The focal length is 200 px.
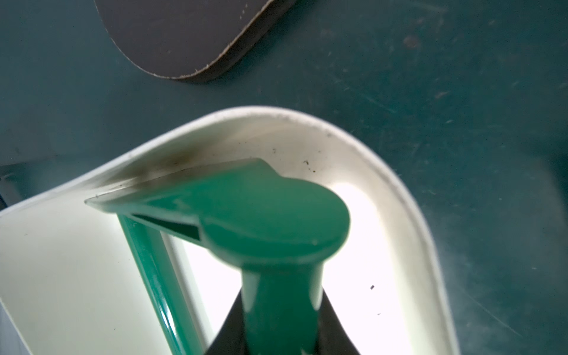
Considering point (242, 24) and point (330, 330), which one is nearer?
point (330, 330)

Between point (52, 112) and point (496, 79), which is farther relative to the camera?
point (52, 112)

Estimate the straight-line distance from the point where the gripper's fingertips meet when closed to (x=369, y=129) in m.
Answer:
0.092

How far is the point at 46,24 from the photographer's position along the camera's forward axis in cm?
17.2

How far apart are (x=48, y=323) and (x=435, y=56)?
304 mm

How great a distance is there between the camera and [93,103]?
176 mm

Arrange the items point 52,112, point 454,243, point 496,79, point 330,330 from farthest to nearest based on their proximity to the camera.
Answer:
point 52,112 > point 454,243 > point 496,79 > point 330,330

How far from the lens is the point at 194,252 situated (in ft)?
0.573

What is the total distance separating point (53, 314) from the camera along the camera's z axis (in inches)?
5.98

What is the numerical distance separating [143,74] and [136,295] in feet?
0.651

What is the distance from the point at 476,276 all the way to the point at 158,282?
224 millimetres

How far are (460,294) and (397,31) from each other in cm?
14.9

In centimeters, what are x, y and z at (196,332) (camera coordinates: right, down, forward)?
(-7.9, 14.0, 18.4)

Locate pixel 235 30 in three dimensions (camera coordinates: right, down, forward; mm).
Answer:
(-25, -72, 108)

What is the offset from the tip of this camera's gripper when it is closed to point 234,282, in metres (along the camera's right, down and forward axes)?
(-0.040, 0.038, 0.075)

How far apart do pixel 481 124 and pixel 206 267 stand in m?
0.210

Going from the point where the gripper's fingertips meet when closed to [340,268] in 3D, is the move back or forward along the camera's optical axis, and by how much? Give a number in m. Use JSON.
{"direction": "forward", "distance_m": 0.043}

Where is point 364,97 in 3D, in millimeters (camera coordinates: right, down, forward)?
(47, -40, 113)

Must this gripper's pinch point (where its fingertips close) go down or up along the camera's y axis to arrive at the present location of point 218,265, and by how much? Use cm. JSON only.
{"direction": "down", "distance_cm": 2.5}

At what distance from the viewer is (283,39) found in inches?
4.67

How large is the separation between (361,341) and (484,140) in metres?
0.148

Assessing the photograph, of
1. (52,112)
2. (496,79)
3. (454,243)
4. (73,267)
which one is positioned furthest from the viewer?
(52,112)

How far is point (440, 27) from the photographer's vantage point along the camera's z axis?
97 mm

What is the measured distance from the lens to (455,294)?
12.3 cm

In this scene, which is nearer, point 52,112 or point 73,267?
point 73,267

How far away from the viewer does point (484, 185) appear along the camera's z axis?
10.6 cm

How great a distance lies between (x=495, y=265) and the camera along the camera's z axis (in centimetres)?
11.3
